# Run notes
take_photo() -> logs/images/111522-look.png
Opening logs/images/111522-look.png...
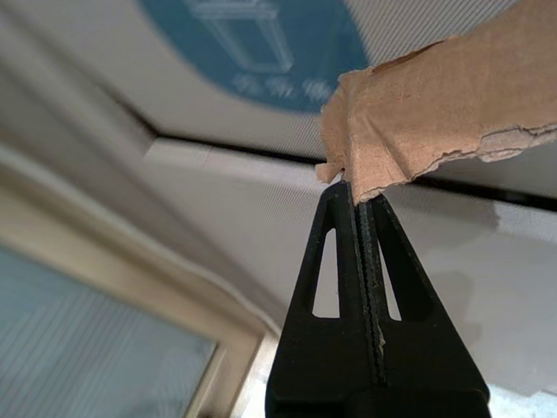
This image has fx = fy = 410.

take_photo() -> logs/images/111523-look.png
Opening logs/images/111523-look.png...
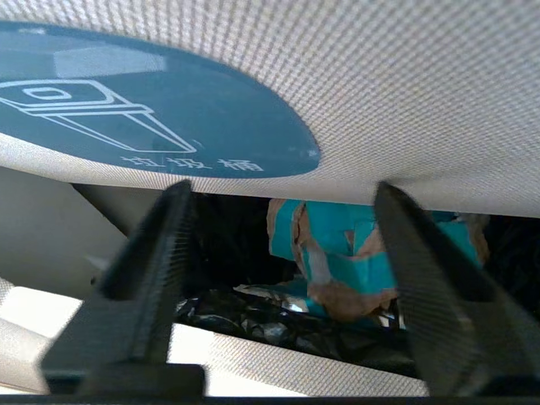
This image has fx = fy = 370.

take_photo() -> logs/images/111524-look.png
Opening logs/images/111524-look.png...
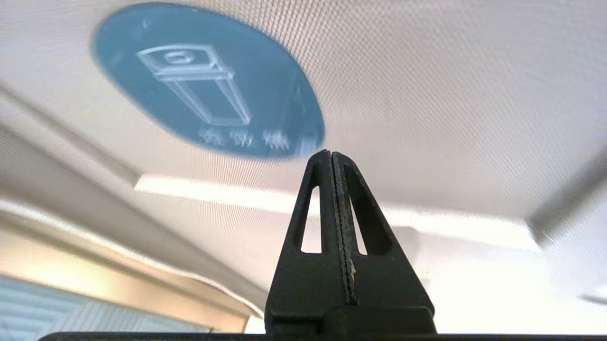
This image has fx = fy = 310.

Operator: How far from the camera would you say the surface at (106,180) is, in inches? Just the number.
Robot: 10.5
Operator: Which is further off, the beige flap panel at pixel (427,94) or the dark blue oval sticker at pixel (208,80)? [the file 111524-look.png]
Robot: dark blue oval sticker
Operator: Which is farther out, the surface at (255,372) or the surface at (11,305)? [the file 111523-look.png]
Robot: surface at (11,305)
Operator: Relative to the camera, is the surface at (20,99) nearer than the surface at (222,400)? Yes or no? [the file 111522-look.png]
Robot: yes
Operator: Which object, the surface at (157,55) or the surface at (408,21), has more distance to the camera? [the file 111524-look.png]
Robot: surface at (157,55)
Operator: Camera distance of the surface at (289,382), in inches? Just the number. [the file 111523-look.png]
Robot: 5.8
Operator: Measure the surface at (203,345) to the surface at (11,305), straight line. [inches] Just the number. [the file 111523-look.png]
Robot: 5.3
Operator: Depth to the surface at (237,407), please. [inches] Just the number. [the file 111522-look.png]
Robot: 29.3
